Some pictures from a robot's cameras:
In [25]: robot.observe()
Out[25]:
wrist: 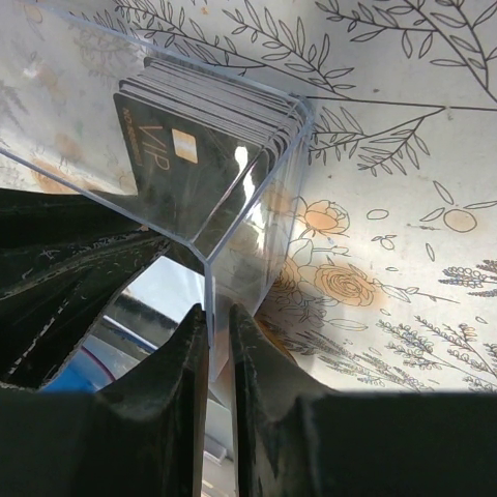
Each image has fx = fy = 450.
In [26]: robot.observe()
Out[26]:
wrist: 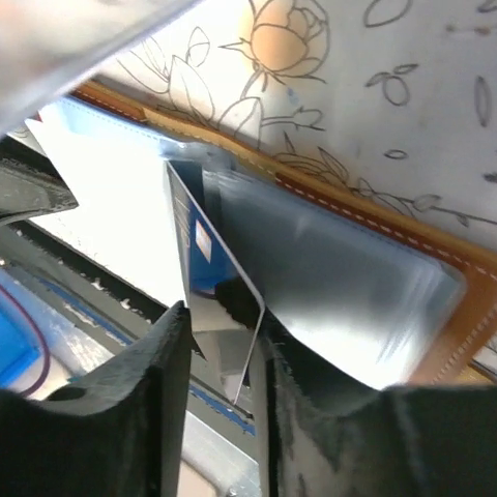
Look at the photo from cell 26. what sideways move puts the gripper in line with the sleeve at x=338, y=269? Close to 0.03 meters to the right.
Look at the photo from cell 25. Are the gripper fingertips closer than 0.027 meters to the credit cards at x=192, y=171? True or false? false
